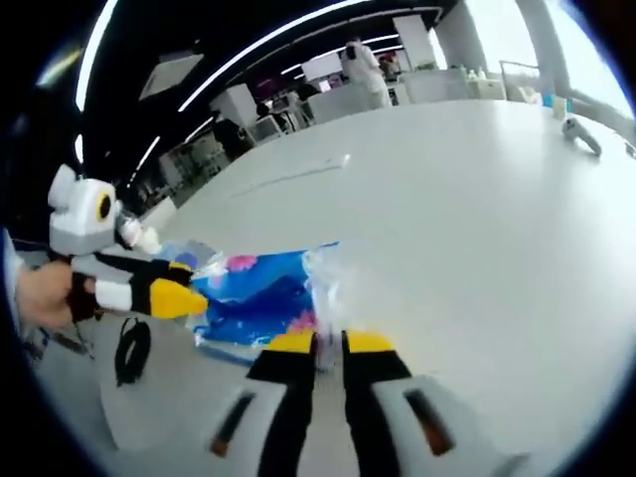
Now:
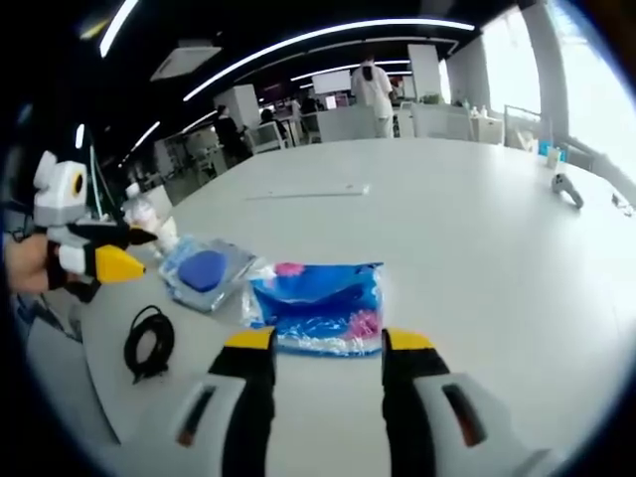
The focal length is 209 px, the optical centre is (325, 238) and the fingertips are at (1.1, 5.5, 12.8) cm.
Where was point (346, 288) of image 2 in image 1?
[276, 282]
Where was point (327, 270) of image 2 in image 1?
[277, 259]
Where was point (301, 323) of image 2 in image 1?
[244, 323]
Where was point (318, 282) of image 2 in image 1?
[263, 275]
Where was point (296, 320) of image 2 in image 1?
[239, 320]
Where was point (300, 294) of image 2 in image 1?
[237, 292]
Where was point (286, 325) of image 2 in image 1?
[229, 327]
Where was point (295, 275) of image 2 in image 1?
[245, 269]
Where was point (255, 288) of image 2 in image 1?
[200, 289]
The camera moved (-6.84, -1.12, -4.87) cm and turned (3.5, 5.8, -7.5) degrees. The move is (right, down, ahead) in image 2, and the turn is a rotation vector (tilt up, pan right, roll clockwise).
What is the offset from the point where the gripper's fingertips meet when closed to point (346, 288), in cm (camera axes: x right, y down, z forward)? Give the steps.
Same point in image 1: (276, 282)
Lens distortion: small
With the camera's turn undone = (276, 282) rotated by (-3.5, -5.8, 7.5) degrees = (246, 289)
Parallax in x = 246 - 346 = -100 px
Pixels from centre = 246 - 325 = -79 px
Depth = (focal length * move right - pixels from centre * move ahead) / parallax = (209 * (-6.84) - (-79) * (-4.87)) / (-100) = (-1429.56 - 384.73) / (-100) = -1814.29 / (-100) = 18.1 cm
Right of the camera = (x - centre x) * depth / focal length = (346 - 325) * 18.1 / 209 = 1.8 cm
Down from the camera = (y - centre y) * depth / focal length = (288 - 238) * 18.1 / 209 = 4.3 cm
Offset = (right, down, depth) - fingertips = (1.8, 4.3, 18.1) - (1.1, 5.5, 12.8) = (0.7, -1.2, 5.3) cm
Between the fingers? no
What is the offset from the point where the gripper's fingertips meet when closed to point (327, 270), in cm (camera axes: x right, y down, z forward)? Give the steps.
Same point in image 1: (277, 259)
Lens distortion: small
With the camera's turn undone = (277, 259) rotated by (-3.5, -5.8, 7.5) degrees = (250, 265)
Parallax in x = 250 - 327 = -77 px
Pixels from centre = 250 - 325 = -75 px
Depth = (focal length * move right - pixels from centre * move ahead) / parallax = (209 * (-6.84) - (-75) * (-4.87)) / (-77) = (-1429.56 - 365.25) / (-77) = -1794.81 / (-77) = 23.3 cm
Right of the camera = (x - centre x) * depth / focal length = (327 - 325) * 23.3 / 209 = 0.2 cm
Down from the camera = (y - centre y) * depth / focal length = (270 - 238) * 23.3 / 209 = 3.6 cm
Offset = (right, down, depth) - fingertips = (0.2, 3.6, 23.3) - (1.1, 5.5, 12.8) = (-0.9, -1.9, 10.5) cm
Between the fingers? no
